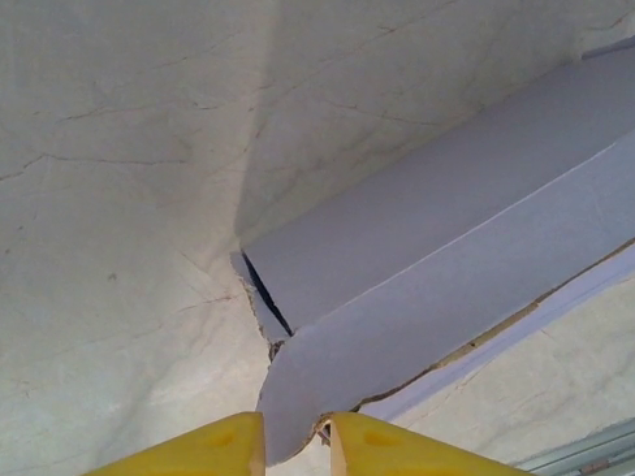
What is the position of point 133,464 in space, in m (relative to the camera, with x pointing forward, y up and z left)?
(0.069, -0.031, 0.025)

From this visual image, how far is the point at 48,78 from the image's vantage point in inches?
8.23

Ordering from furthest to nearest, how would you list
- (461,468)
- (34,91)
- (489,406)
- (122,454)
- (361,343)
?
1. (489,406)
2. (122,454)
3. (34,91)
4. (361,343)
5. (461,468)

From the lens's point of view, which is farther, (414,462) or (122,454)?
(122,454)

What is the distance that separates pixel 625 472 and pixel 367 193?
266 millimetres

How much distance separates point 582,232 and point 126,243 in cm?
18.3

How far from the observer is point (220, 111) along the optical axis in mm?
229

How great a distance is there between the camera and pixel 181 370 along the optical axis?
0.802 ft

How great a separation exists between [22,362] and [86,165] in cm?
9.5

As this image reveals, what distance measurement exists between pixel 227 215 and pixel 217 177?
18mm

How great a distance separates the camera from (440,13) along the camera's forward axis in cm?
24.8

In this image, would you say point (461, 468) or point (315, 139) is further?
point (315, 139)

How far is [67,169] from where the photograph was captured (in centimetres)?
21.7

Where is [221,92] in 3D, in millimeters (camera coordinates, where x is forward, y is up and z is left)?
(228, 65, 43)

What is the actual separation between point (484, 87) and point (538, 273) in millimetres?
172

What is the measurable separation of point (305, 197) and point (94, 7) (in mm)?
122

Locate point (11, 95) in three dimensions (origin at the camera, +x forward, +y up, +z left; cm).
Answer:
(20.6, 5.9, 12.8)

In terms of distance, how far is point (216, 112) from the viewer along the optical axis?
0.229 m

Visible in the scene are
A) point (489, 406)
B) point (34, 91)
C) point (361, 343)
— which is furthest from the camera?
point (489, 406)

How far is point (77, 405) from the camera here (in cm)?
23.4

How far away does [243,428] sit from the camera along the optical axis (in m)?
0.081

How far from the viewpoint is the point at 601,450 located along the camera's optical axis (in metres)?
0.321

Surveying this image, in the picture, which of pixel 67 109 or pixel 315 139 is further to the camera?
pixel 315 139
